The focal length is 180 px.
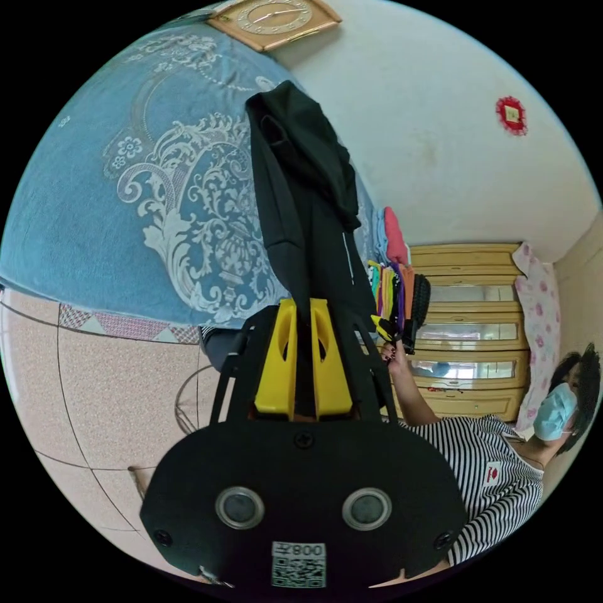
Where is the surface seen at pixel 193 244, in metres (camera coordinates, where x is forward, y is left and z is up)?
(0.211, 0.155, 0.088)

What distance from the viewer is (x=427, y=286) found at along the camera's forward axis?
1069 mm

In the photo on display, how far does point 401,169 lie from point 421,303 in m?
0.913

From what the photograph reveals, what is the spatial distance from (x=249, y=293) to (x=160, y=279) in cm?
15.0

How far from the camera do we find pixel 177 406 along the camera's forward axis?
0.625 meters

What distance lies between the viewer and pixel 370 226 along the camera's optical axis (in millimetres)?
1097

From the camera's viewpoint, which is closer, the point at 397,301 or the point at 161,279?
the point at 161,279

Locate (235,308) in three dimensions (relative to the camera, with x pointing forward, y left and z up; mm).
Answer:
(280, 112, -4)

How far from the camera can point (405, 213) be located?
1268mm

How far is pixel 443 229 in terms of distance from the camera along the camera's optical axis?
1.316m

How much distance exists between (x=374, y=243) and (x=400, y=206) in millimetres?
541

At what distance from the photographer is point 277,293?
1.171ft

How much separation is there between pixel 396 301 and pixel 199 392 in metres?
1.167

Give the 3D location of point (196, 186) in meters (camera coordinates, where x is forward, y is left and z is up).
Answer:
(0.202, 0.162, 0.182)

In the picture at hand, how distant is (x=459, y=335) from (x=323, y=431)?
2.032 meters

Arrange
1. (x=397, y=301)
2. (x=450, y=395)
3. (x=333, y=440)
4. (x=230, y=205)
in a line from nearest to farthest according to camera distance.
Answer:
1. (x=333, y=440)
2. (x=230, y=205)
3. (x=397, y=301)
4. (x=450, y=395)

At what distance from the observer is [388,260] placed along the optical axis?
1.106 meters

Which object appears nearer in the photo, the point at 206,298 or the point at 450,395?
the point at 206,298

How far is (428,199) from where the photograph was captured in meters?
1.026

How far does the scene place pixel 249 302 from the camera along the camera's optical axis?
0.986ft

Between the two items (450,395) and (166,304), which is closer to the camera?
(166,304)

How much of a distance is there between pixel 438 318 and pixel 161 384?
222.1cm

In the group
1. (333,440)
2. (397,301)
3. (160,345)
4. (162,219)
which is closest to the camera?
(333,440)
